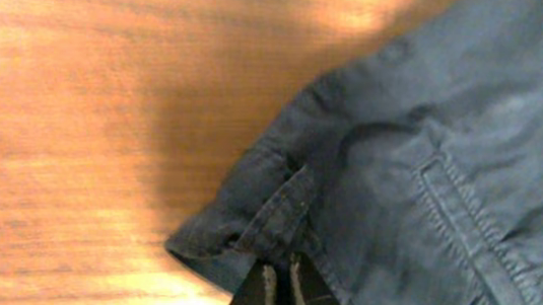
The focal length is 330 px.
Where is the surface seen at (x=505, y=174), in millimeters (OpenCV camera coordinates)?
(117, 11, 158)

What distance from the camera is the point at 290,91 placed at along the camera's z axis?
0.146 m

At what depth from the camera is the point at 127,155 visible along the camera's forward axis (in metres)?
0.138

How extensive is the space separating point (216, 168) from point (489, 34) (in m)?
0.145

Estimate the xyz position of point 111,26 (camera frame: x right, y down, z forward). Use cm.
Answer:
(-6.8, -5.3, 14.1)

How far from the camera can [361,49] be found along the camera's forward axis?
0.150 meters

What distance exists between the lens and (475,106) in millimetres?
156

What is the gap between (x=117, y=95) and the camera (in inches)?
5.50

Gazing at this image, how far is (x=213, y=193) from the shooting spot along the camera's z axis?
0.140 meters

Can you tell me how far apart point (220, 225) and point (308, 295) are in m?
0.073

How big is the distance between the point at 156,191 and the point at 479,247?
15.2 centimetres

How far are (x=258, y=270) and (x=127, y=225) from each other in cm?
7.9

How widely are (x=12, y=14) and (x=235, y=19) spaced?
3.59 inches

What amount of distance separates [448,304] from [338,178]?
0.081 m

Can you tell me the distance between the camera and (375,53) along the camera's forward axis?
15.0 cm

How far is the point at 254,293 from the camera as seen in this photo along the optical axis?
69 millimetres

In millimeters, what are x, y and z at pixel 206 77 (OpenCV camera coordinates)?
(-28, -32, 143)

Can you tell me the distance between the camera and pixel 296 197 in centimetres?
14.4
